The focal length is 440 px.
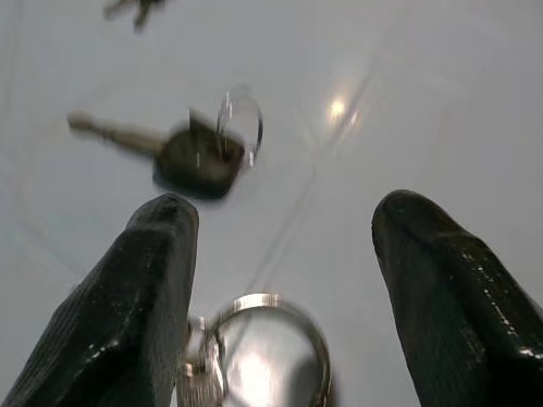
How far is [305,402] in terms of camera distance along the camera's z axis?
0.467ft

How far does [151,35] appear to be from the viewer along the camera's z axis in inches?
10.07

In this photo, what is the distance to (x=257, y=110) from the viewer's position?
22.9 cm

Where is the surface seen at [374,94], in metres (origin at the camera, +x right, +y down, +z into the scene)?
(0.061, -0.064, 0.261)

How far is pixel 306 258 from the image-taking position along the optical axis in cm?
17.7

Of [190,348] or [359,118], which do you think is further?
[359,118]

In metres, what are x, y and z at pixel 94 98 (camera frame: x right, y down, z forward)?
(-0.087, -0.051, 0.212)

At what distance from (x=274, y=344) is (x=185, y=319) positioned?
0.068 metres

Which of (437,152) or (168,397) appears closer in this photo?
(168,397)

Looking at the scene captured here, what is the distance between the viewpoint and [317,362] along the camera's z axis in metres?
0.150

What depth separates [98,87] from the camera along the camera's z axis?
8.60 inches

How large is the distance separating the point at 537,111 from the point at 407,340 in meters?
0.256

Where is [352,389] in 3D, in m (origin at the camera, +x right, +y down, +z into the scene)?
(0.026, 0.060, 0.147)

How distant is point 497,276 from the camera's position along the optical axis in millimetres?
69

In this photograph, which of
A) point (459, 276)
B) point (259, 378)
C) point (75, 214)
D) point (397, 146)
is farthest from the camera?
point (397, 146)

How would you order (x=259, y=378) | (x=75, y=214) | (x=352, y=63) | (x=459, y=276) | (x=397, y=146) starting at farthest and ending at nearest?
1. (x=352, y=63)
2. (x=397, y=146)
3. (x=75, y=214)
4. (x=259, y=378)
5. (x=459, y=276)

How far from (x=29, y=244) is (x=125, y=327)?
119mm

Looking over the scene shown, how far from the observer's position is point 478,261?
0.071m

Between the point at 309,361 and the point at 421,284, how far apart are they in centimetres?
8.1

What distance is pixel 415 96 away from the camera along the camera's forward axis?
26.8 centimetres

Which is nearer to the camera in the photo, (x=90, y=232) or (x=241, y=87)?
(x=90, y=232)

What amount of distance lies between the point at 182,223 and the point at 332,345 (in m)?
0.087

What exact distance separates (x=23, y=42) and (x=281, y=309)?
0.650 feet
